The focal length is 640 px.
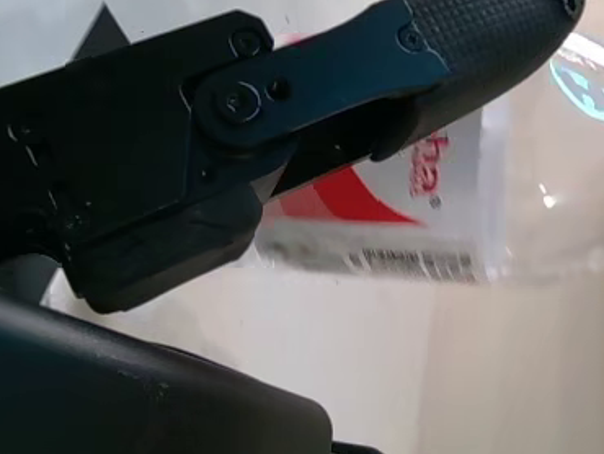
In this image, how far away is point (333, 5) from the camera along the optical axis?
0.360m

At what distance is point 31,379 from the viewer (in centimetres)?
5.7

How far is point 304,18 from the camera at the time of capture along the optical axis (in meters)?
0.322

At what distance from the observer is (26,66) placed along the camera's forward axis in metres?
0.156
